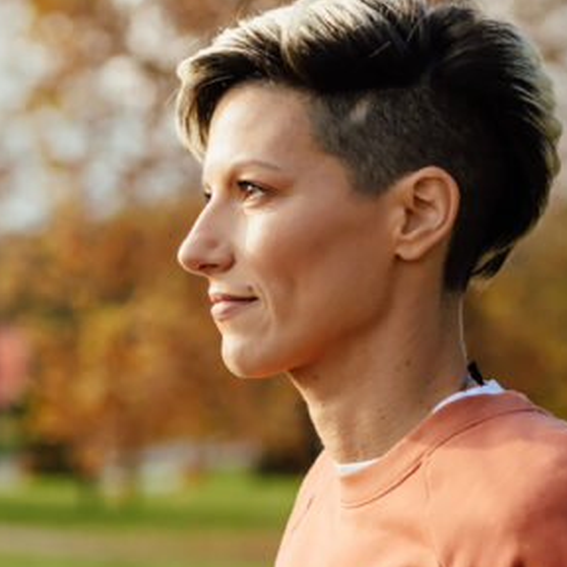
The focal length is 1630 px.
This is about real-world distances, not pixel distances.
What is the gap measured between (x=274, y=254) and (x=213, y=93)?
267 millimetres

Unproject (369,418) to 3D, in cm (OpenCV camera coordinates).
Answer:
(10, 16, 189)

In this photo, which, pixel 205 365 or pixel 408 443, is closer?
pixel 408 443

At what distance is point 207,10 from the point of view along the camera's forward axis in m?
20.3

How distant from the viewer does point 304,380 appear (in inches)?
76.5

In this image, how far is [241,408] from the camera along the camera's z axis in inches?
835

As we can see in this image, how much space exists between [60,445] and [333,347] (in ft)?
137

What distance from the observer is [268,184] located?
1.86 metres

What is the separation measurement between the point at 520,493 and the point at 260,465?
45.1m

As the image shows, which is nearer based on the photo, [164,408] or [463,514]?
[463,514]

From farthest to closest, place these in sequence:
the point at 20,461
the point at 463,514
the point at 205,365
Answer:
1. the point at 20,461
2. the point at 205,365
3. the point at 463,514

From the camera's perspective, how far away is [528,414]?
5.80ft

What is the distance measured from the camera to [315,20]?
185 cm

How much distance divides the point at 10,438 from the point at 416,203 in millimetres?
62575

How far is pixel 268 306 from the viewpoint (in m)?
1.88

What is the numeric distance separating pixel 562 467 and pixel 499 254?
0.41 meters

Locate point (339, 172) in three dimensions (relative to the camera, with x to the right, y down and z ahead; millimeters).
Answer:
(63, -126, 1839)

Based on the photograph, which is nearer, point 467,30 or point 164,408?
point 467,30

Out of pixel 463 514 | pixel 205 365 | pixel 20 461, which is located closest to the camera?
pixel 463 514

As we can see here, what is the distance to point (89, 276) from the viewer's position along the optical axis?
849 inches

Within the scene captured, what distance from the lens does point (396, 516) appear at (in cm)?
175

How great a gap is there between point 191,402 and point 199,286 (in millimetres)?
1687

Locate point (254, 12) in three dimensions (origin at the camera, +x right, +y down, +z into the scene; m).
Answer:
(-0.04, -0.35, 2.12)
